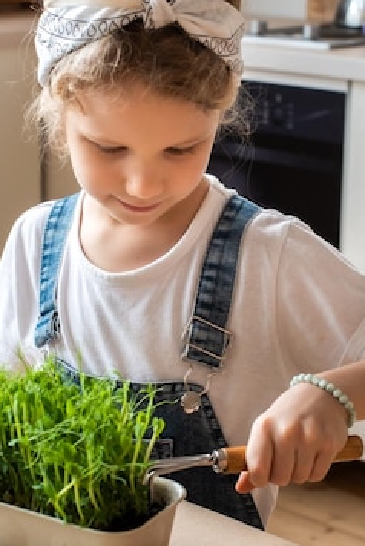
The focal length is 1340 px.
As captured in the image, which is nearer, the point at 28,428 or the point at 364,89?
the point at 28,428

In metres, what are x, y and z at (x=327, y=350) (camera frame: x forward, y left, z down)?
(1.39, -0.15, 0.08)

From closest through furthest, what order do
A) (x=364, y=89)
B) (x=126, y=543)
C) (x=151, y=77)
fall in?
(x=126, y=543)
(x=151, y=77)
(x=364, y=89)

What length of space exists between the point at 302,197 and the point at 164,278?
5.20 ft

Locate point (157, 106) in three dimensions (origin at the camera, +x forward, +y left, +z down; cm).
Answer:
(129, 2, -16)

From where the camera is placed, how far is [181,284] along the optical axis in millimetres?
1484

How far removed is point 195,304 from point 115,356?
119 millimetres

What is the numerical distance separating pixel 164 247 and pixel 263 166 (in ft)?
5.30

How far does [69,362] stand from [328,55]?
1530 mm

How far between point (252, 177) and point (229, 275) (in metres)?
1.70

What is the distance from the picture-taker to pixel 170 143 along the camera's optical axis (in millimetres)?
1278

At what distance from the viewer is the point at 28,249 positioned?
5.27 ft

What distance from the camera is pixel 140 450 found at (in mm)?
1051

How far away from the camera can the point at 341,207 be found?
297cm

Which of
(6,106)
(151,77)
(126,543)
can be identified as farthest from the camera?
(6,106)

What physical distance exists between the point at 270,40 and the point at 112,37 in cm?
175

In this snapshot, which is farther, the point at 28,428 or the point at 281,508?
the point at 281,508

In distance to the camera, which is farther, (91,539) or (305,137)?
(305,137)

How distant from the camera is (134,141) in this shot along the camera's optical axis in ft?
4.18

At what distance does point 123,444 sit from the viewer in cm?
103

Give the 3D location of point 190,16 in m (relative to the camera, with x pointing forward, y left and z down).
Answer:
(1.28, -0.01, -0.25)

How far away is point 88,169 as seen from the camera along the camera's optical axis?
1.32m

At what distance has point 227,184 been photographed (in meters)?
3.18
